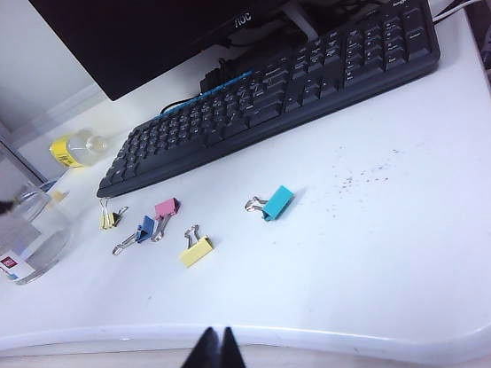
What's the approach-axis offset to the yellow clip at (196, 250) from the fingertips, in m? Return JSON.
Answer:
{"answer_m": 0.177}
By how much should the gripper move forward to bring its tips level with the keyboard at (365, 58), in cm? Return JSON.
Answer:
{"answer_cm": 31.5}
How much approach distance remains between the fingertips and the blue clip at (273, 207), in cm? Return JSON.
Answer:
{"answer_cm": 17.8}
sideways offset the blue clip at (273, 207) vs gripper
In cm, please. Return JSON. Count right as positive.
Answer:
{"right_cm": 1.5}
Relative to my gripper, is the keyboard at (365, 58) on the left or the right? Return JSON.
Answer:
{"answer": "right"}
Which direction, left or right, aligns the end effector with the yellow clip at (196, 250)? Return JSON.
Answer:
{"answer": "left"}
